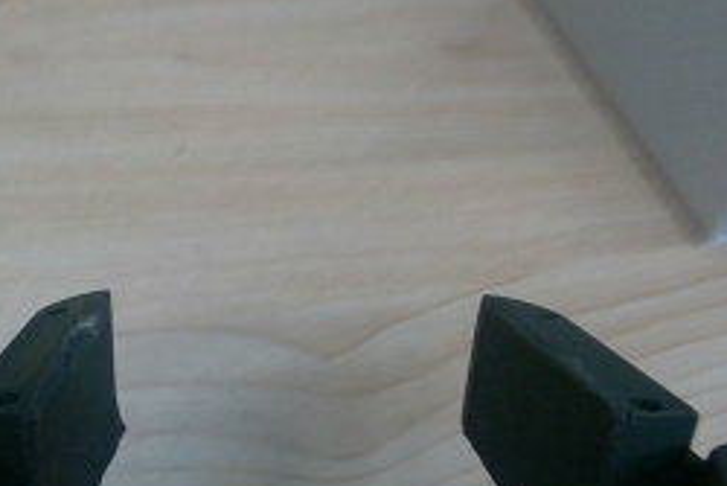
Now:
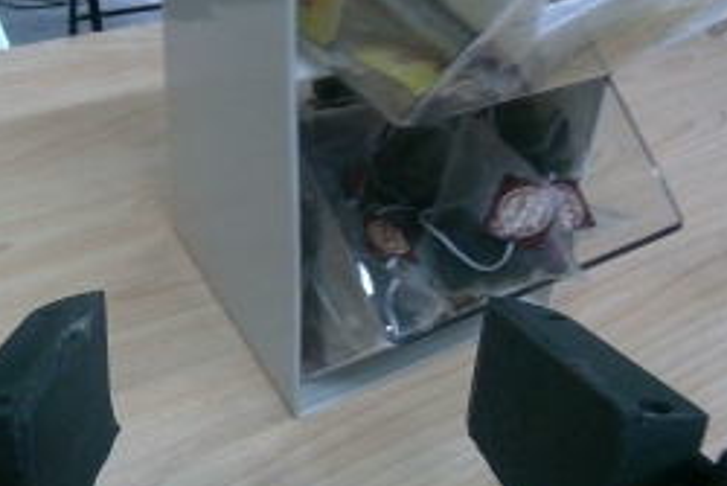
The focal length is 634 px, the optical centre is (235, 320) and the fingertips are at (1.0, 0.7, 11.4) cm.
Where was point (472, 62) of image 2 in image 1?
out of view
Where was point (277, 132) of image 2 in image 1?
out of view
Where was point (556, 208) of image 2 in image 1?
out of view
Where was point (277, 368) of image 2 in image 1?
[682, 173]
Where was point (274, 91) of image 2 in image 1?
out of view
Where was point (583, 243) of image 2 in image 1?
out of view
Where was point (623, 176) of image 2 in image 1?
out of view
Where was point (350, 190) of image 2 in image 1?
out of view
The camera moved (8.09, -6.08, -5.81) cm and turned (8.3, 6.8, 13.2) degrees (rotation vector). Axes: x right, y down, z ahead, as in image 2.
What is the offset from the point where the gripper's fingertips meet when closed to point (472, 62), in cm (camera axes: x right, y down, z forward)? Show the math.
In image 1: out of view, so can't triangulate
Estimated depth ≈ 15.2 cm
Right of the camera = (x − centre x) × depth / focal length = (472 − 235) × 15.2 / 634 = 5.7 cm
Down from the camera = (y − centre y) × depth / focal length = (62 − 320) × 15.2 / 634 = -6.2 cm
Offset = (right, down, depth) − fingertips = (5.7, -6.2, 15.2) − (1.0, 0.7, 11.4) = (4.7, -6.9, 3.8) cm
Would the fingertips close on that exact spot? no
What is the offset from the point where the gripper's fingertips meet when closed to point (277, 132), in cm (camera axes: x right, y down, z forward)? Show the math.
In image 1: out of view, so can't triangulate
Estimated depth ≈ 18.9 cm
Right of the camera = (x − centre x) × depth / focal length = (277 − 235) × 18.9 / 634 = 1.3 cm
Down from the camera = (y − centre y) × depth / focal length = (132 − 320) × 18.9 / 634 = -5.6 cm
Offset = (right, down, depth) − fingertips = (1.3, -5.6, 18.9) − (1.0, 0.7, 11.4) = (0.3, -6.3, 7.5) cm
Would the fingertips close on that exact spot? no
